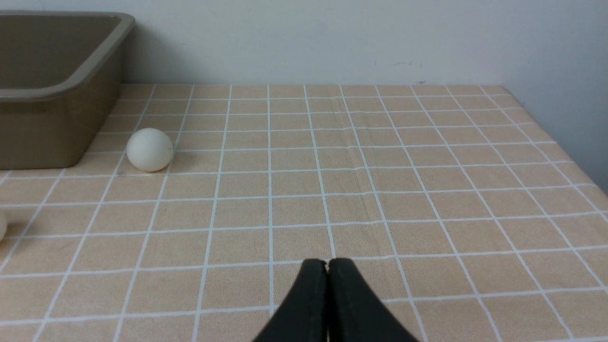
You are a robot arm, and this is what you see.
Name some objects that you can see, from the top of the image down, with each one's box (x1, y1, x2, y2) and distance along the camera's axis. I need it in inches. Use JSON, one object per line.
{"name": "brown bin", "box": [0, 11, 134, 170], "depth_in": 20.9}
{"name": "white ball", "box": [126, 128, 173, 172], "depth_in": 15.4}

